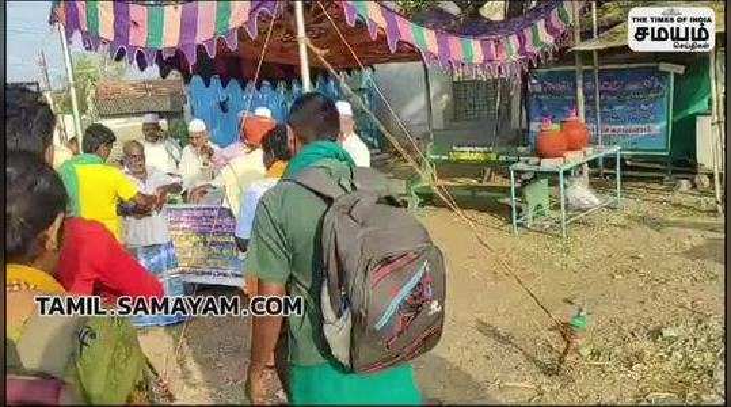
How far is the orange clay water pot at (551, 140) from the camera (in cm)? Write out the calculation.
Edge pixels: (546, 117), (546, 158)
Physical size ≈ 33.4 cm
Size in the image = 158 - 117 = 41 px
Focal length ≈ 720 px
Distance from the camera = focal length · physical size / size in the image = 720 · 33.4 / 41 = 586.5 cm
